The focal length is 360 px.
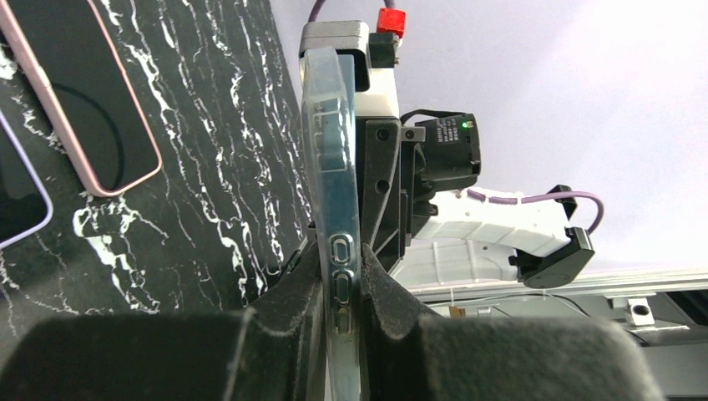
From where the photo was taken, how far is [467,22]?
65.8 cm

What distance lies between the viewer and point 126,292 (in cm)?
28.7

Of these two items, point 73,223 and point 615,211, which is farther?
point 615,211

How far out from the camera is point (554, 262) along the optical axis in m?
0.426

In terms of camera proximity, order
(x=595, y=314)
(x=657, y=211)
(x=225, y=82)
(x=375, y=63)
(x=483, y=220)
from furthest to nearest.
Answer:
(x=595, y=314) > (x=657, y=211) > (x=225, y=82) > (x=483, y=220) > (x=375, y=63)

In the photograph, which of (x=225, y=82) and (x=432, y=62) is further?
(x=432, y=62)

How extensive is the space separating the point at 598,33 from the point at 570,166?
0.247 m

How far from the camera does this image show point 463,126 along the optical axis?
12.03 inches

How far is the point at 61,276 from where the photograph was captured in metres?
0.240

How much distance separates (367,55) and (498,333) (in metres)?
0.210

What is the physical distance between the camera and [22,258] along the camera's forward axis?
0.719 ft

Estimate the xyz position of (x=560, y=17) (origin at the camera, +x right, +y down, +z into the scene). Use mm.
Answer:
(378, -330, 632)

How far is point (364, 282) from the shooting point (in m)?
0.097

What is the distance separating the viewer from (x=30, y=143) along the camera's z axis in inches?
9.21

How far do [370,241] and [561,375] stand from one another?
7.30 inches

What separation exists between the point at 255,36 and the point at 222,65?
0.484 feet

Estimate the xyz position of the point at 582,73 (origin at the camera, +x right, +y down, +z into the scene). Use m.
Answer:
(0.435, -0.241, 0.661)

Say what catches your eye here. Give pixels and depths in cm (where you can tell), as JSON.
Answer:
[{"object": "dark pink-rimmed slab", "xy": [83, 83], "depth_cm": 26.4}, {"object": "dark lilac-rimmed slab", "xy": [13, 200]}]
